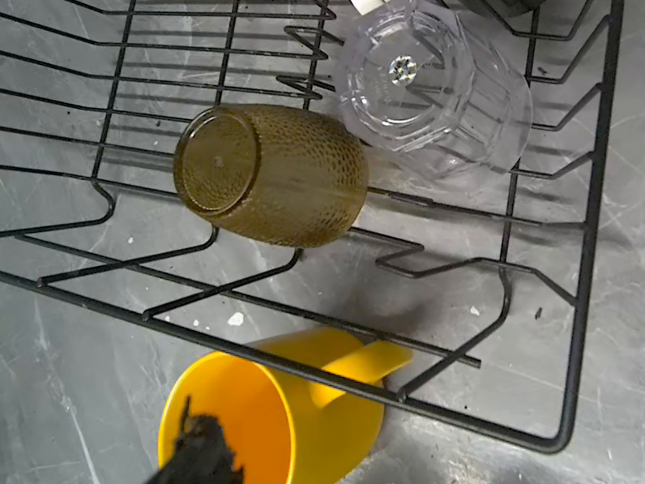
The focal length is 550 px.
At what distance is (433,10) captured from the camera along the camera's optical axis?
22.0 cm

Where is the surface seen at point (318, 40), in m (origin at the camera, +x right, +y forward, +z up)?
(-0.001, 0.368, 0.130)

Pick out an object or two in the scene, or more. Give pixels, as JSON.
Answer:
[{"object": "clear glass", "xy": [431, 93]}, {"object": "olive-amber glass", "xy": [275, 176]}]

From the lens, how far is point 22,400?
0.541m

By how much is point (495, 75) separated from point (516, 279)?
125 mm

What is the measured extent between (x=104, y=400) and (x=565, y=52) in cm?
41.5

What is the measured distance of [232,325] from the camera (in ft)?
1.396

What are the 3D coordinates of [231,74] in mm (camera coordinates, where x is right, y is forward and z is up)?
(-67, 435, 123)

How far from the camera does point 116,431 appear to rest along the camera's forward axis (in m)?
0.481

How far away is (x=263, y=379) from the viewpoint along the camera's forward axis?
36.5cm

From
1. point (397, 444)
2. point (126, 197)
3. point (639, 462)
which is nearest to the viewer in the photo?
point (639, 462)

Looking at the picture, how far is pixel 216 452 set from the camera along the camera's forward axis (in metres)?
0.095

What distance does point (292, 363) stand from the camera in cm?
25.4

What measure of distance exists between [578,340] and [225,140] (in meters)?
0.173

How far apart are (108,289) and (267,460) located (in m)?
0.211

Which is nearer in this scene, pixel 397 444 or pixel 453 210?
pixel 453 210

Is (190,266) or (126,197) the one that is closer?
(190,266)

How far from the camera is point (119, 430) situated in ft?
1.575
